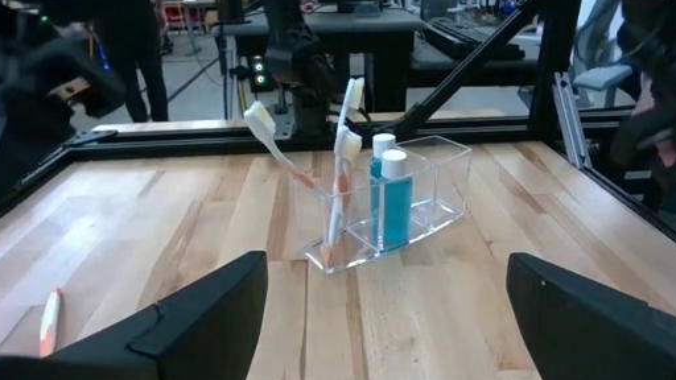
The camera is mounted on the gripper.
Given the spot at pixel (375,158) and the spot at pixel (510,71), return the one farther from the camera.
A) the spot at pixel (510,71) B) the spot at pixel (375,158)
A
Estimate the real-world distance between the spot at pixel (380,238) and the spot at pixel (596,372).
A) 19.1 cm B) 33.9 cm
B
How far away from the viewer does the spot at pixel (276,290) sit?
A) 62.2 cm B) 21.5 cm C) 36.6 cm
C
